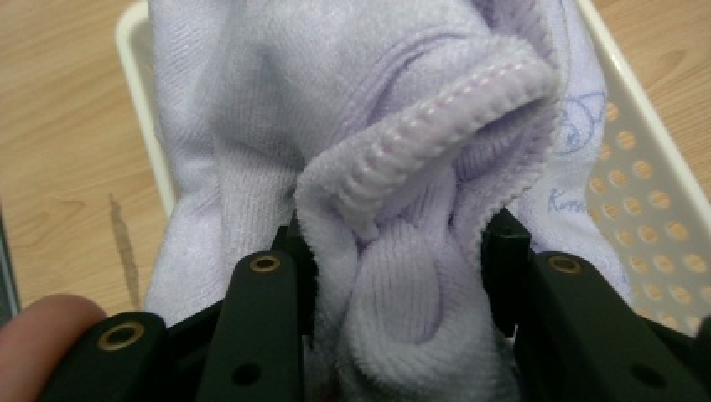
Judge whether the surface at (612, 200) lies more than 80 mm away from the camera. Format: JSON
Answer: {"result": true}
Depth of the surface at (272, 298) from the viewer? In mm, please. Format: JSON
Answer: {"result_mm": 65}
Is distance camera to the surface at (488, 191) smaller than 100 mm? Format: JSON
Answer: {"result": true}
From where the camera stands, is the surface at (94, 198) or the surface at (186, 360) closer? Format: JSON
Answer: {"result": "surface at (186, 360)"}
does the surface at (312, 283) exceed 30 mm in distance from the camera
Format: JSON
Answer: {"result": true}
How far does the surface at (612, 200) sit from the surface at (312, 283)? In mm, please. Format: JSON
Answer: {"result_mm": 180}
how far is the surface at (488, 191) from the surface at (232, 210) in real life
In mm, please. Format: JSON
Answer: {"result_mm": 68}
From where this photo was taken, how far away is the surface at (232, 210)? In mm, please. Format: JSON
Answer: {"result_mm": 102}
